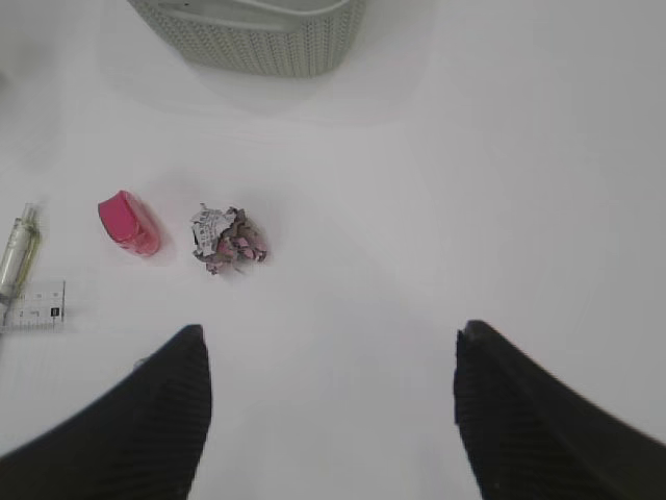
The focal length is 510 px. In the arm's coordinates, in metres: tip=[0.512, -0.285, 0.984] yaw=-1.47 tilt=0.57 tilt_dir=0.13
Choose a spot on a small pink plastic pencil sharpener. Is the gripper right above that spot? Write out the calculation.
Small pink plastic pencil sharpener: at (128, 223)
Going straight down, the gripper lands at: (328, 317)
Error right in the image ~ -0.116 m
Error up in the image ~ 0.056 m
Image right, in the arm's axes = (cos(yaw), sin(yaw)) = (cos(-1.47), sin(-1.47)) = (0.101, -0.995)
Image up, in the arm's axes = (-sin(yaw), cos(yaw)) = (0.995, 0.101)
Move = error right * image right + error up * image up = -0.116 * (0.101, -0.995) + 0.056 * (0.995, 0.101) = (0.044, 0.121) m
Target = tip + move = (0.512, -0.285) + (0.044, 0.121) = (0.556, -0.164) m
Length of the move = sqrt(0.044**2 + 0.121**2) = 0.129 m
Lined up (within 0.02 m)? 0.129 >= 0.02, so no
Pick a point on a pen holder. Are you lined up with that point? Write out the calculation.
Pen holder: at (299, 39)
Going straight down, the gripper lands at: (328, 317)
Error right in the image ~ -0.016 m
Error up in the image ~ 0.155 m
Image right, in the arm's axes = (cos(yaw), sin(yaw)) = (cos(-1.47), sin(-1.47)) = (0.101, -0.995)
Image up, in the arm's axes = (-sin(yaw), cos(yaw)) = (0.995, 0.101)
Move = error right * image right + error up * image up = -0.016 * (0.101, -0.995) + 0.155 * (0.995, 0.101) = (0.153, 0.032) m
Target = tip + move = (0.512, -0.285) + (0.153, 0.032) = (0.665, -0.253) m
Length of the move = sqrt(0.153**2 + 0.032**2) = 0.156 m
Lined up (within 0.02 m)? 0.156 >= 0.02, so no
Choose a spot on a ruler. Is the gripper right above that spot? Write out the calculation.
Ruler: at (37, 309)
Going straight down, the gripper lands at: (328, 317)
Error right in the image ~ -0.175 m
Error up in the image ~ 0.007 m
Image right, in the arm's axes = (cos(yaw), sin(yaw)) = (cos(-1.47), sin(-1.47)) = (0.101, -0.995)
Image up, in the arm's axes = (-sin(yaw), cos(yaw)) = (0.995, 0.101)
Move = error right * image right + error up * image up = -0.175 * (0.101, -0.995) + 0.007 * (0.995, 0.101) = (-0.011, 0.175) m
Target = tip + move = (0.512, -0.285) + (-0.011, 0.175) = (0.501, -0.110) m
Length of the move = sqrt((-0.011)**2 + 0.175**2) = 0.175 m
Lined up (within 0.02 m)? 0.175 >= 0.02, so no
